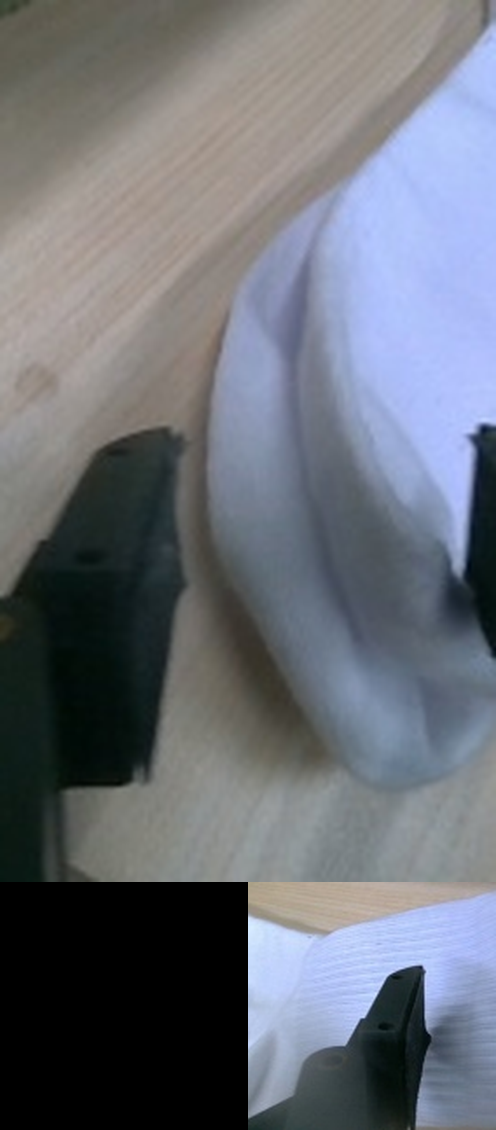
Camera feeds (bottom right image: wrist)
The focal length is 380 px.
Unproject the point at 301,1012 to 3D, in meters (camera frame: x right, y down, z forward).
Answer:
(-0.031, 0.002, 0.184)

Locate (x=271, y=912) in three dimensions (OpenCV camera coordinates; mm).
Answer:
(-55, -53, 228)

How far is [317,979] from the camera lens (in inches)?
7.21

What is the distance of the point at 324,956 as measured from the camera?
0.184 metres

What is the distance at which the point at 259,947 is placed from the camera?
215 millimetres

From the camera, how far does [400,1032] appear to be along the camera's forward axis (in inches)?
2.86

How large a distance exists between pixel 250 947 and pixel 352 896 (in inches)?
2.60

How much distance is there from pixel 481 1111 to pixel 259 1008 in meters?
0.137

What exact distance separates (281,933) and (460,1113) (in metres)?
0.141

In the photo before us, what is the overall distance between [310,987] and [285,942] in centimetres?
3.4

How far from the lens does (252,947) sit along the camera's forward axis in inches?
8.58

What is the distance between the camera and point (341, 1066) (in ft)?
0.236

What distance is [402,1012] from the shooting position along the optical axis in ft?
0.258

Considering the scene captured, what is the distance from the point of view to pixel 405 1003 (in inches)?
3.22

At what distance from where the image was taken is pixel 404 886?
16.4cm

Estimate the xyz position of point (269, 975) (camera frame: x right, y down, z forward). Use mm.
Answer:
(-50, -16, 207)
